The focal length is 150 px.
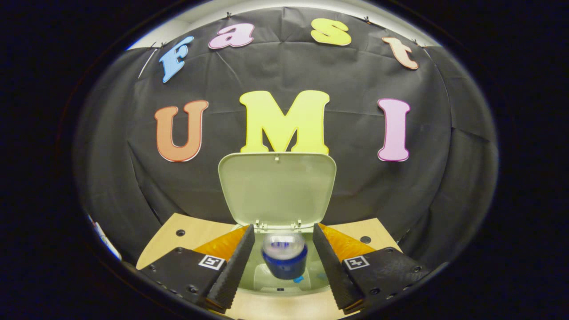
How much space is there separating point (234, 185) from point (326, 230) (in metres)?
0.165

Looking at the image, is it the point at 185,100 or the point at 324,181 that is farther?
the point at 185,100

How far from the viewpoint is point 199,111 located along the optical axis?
490mm

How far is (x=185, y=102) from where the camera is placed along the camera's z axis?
462 mm

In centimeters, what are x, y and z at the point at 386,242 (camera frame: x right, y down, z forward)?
(47.0, 40.8, 43.7)

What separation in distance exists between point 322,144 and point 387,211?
57.2cm

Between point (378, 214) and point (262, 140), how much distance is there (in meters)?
0.732

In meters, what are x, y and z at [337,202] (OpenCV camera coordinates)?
(0.234, 0.193, 0.606)

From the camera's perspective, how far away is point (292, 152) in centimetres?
20.4

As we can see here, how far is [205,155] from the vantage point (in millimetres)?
546

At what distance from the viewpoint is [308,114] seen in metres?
0.508

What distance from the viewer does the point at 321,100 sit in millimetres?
485

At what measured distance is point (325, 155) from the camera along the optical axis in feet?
0.677

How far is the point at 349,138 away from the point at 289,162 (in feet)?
1.335

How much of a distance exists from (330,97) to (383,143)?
30.5cm

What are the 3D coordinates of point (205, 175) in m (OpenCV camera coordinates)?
(-0.366, 0.054, 0.570)

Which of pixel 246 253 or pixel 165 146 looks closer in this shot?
pixel 246 253

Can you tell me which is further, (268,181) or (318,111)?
(318,111)

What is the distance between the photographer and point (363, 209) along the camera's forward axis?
614mm

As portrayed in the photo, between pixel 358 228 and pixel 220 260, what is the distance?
72.5 centimetres

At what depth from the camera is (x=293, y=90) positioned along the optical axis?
481mm

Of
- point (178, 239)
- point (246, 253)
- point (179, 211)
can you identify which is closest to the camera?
point (246, 253)

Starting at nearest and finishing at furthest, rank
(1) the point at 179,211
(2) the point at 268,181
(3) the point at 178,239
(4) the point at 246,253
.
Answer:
1. (4) the point at 246,253
2. (2) the point at 268,181
3. (3) the point at 178,239
4. (1) the point at 179,211
